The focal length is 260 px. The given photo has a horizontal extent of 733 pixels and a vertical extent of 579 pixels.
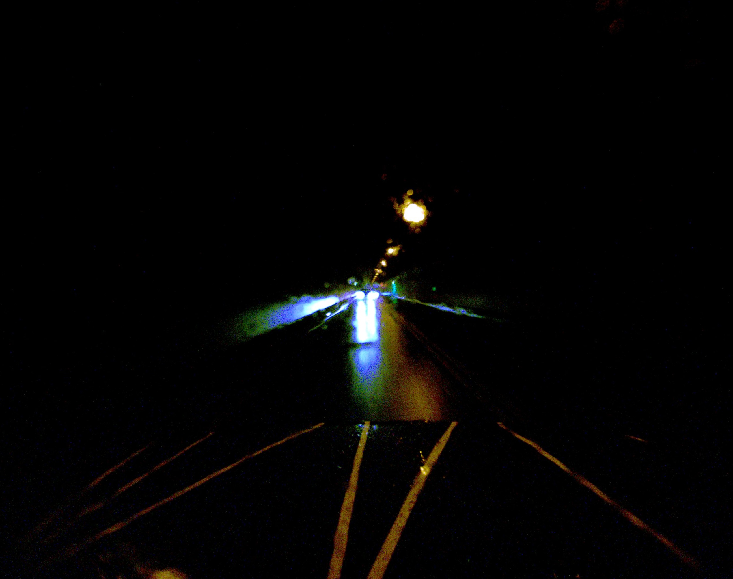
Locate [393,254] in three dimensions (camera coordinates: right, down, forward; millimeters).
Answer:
(2545, -3752, 25864)

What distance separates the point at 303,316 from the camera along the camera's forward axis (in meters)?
13.3

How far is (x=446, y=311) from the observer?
1674 centimetres

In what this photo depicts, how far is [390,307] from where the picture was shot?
2190cm

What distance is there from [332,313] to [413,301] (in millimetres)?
15371

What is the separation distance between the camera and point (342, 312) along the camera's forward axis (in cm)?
1835

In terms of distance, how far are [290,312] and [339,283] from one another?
2081 centimetres

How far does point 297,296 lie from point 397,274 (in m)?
44.9

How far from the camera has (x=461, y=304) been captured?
18641mm

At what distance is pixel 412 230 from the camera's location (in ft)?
49.5

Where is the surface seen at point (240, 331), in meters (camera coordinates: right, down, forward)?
(-3.46, 1.06, 6.99)

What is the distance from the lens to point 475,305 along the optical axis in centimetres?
1625

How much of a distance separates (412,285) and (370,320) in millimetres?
28207

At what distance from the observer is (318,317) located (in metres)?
13.9

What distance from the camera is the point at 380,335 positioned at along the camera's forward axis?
30.0ft

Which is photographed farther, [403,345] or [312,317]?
[312,317]

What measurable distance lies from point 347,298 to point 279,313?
29763mm

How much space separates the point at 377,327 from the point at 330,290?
13434 millimetres

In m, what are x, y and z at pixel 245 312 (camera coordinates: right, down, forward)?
(-3.51, 0.57, 7.40)
